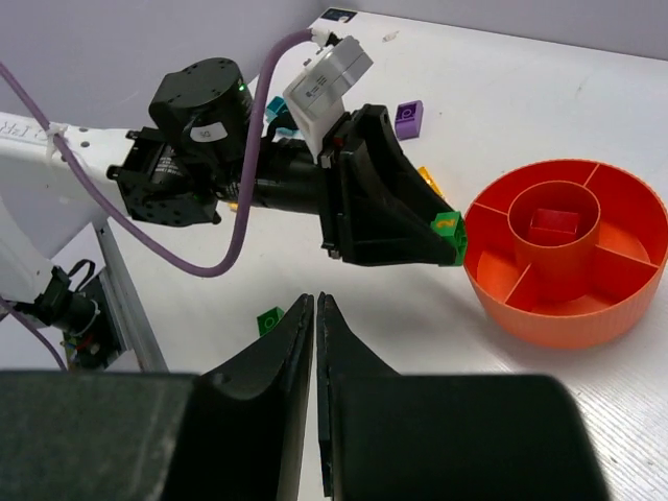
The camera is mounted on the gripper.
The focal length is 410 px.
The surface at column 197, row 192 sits 13.3in from the camera.
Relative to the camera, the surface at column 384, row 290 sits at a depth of 18.8in.
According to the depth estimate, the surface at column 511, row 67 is 22.6in from the camera.
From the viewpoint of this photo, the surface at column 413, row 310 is 17.6in away.
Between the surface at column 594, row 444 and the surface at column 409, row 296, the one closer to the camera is the surface at column 594, row 444.
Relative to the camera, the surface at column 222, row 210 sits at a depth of 27.9in.
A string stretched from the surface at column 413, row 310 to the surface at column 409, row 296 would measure 0.7in.
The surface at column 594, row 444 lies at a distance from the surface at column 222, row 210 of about 23.7in.
